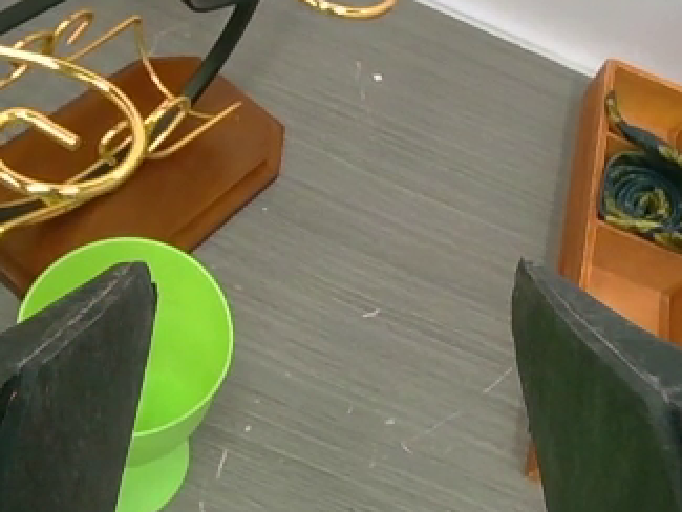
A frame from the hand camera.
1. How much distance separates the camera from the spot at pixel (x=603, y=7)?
27.1 in.
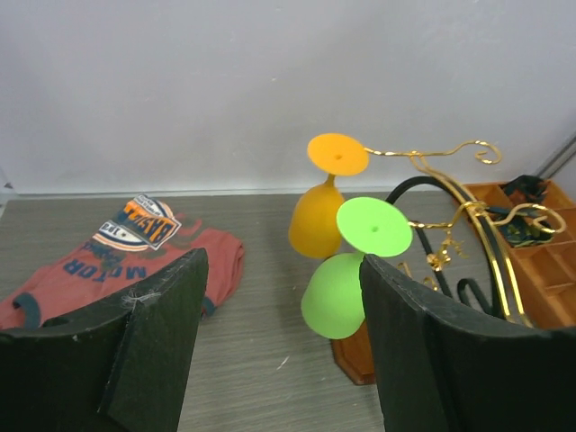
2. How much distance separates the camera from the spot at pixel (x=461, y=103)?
25.8 in.
